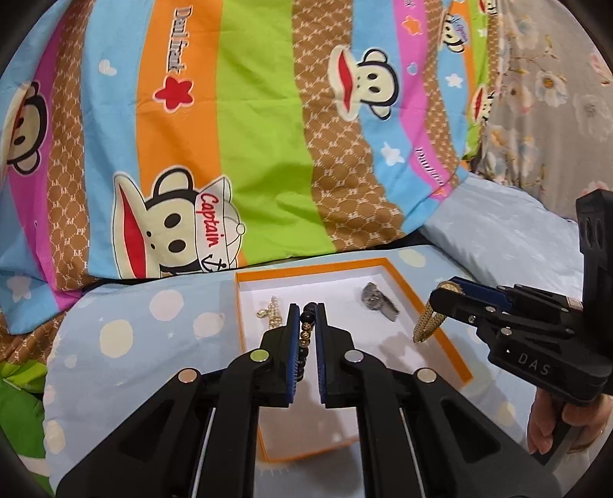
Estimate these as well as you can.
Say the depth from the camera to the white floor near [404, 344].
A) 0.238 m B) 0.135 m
A
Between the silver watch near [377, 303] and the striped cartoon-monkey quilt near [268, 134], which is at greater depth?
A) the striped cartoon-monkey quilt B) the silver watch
A
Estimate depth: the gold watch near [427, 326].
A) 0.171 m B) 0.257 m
A
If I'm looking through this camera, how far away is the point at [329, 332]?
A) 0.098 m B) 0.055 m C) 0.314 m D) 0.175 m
A
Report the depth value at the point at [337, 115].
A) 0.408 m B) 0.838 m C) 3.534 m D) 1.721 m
A
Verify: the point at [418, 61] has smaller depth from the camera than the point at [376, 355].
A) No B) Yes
A
